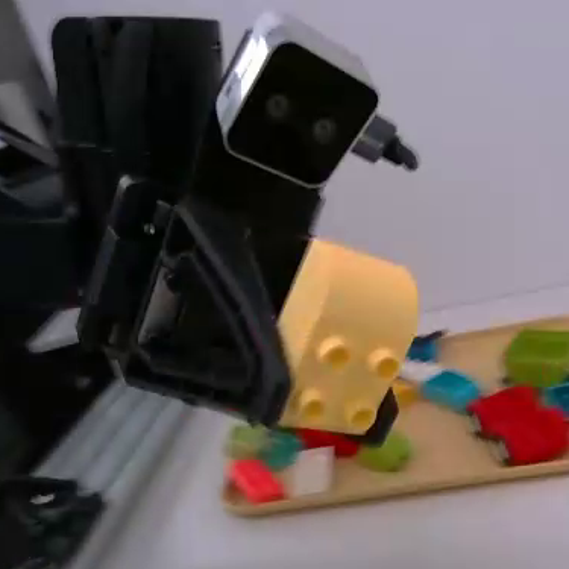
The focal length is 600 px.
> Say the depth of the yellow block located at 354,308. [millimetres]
156 mm
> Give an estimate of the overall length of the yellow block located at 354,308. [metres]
0.049 m
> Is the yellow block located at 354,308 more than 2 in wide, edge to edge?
Nope
